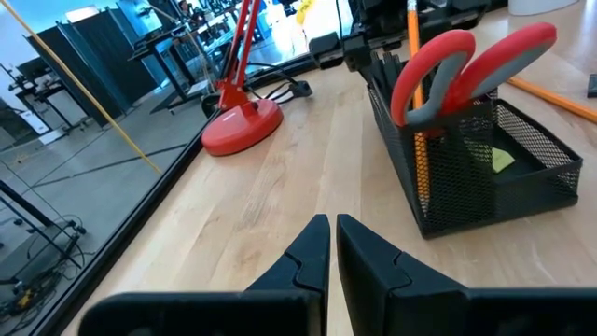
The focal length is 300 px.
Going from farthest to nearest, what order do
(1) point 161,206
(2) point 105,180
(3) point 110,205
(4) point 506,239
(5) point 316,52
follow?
(2) point 105,180
(3) point 110,205
(1) point 161,206
(5) point 316,52
(4) point 506,239

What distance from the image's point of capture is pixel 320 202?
311 mm

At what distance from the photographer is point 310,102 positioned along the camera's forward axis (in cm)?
53.1

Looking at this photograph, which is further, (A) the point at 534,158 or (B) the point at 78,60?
(B) the point at 78,60

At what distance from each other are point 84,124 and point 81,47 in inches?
65.58

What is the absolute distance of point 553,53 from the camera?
1.189ft

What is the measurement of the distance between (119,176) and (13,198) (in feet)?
2.876

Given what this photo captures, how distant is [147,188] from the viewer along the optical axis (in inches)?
100.81

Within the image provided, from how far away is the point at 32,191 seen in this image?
3701mm

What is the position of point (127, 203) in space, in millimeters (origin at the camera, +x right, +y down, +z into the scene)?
(-1431, 261, 2470)

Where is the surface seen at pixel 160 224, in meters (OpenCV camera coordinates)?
(-0.184, 0.070, 0.394)

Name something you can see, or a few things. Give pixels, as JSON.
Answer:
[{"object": "orange pencil", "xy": [417, 95]}]

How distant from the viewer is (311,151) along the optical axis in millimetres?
396

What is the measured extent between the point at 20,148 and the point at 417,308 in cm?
622.9

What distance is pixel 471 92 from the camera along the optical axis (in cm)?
16.3

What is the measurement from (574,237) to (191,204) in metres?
0.386

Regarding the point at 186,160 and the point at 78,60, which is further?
the point at 78,60

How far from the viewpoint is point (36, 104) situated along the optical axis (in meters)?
4.744
